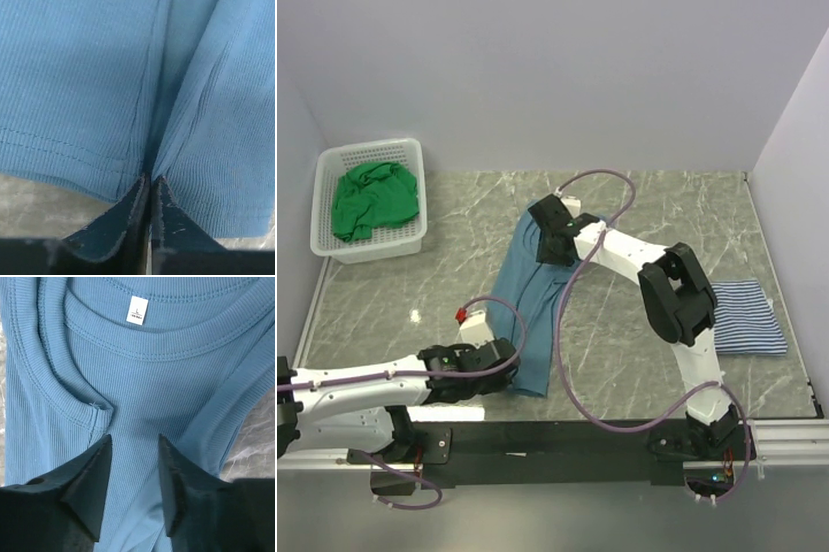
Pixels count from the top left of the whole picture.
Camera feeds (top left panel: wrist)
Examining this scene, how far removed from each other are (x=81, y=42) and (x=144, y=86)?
0.034 m

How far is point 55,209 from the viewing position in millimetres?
170

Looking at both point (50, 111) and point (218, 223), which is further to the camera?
point (218, 223)

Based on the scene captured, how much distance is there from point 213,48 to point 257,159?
0.067 meters

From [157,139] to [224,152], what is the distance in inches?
1.45

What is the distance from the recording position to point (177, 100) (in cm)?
16.1

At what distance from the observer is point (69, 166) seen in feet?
0.523

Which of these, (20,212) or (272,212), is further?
(272,212)

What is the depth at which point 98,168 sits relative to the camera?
163 mm

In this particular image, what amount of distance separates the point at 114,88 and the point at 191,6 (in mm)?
52

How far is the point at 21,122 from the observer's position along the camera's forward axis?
15.0cm

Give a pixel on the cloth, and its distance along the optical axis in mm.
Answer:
(64, 63), 148 mm

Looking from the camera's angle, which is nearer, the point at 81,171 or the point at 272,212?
the point at 81,171

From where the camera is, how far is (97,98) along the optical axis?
0.511 ft

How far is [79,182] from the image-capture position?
0.534 feet

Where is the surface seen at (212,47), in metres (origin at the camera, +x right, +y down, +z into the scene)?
(0.035, -0.043, 0.159)

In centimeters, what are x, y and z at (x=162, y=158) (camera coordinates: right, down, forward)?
(1.2, 1.0, 16.3)

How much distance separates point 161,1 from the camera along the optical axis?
151 millimetres
